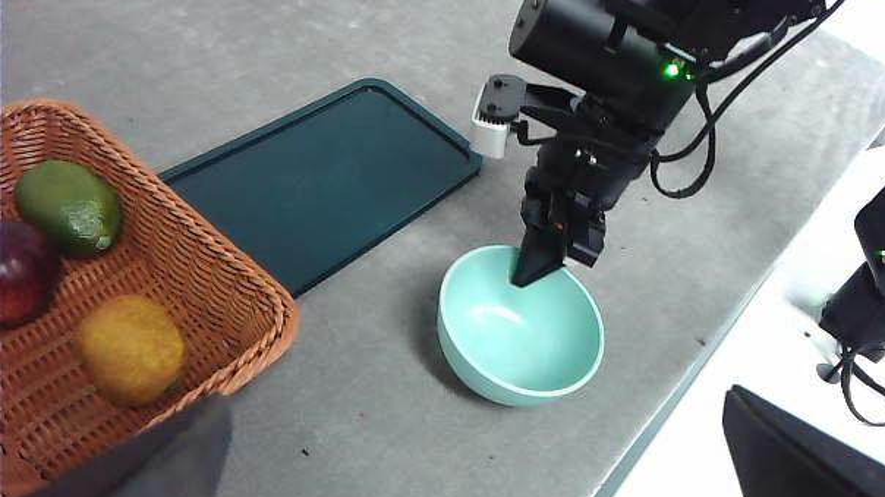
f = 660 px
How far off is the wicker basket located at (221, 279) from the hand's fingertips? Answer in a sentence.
It measures 0.363 m.
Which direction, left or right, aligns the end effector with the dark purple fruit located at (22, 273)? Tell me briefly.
Going by the photo, left.
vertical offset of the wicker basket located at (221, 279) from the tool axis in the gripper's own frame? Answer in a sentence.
Shift 0.104 m down.
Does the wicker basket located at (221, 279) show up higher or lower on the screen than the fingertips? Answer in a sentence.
The wicker basket located at (221, 279) is higher in the 2D image.
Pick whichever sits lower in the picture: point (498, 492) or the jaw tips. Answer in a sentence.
In the picture, point (498, 492) appears lower than the jaw tips.
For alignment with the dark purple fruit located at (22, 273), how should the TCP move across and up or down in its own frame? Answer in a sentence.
Move 0.282 m left and 0.088 m down.
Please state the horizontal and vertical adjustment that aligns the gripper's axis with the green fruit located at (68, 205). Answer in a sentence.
Go 0.275 m left and 0.059 m down.
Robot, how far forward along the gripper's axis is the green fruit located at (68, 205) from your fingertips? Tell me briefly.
0.321 m or so.
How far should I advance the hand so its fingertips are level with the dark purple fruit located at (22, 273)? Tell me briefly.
Roughly 0.274 m.
